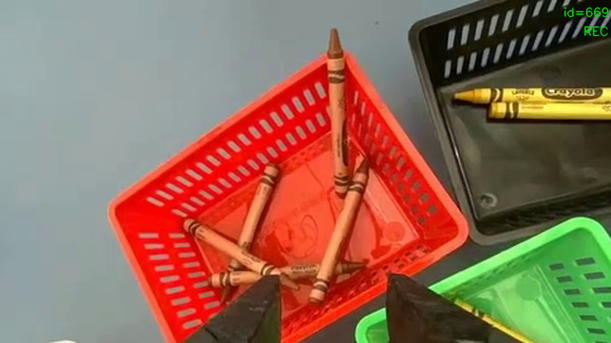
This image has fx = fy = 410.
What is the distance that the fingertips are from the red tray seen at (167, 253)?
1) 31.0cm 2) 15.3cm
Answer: 2)
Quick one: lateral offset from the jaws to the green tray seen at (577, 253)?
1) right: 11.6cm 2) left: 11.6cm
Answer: 1)
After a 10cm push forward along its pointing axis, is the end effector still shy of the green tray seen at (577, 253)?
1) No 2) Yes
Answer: 1)
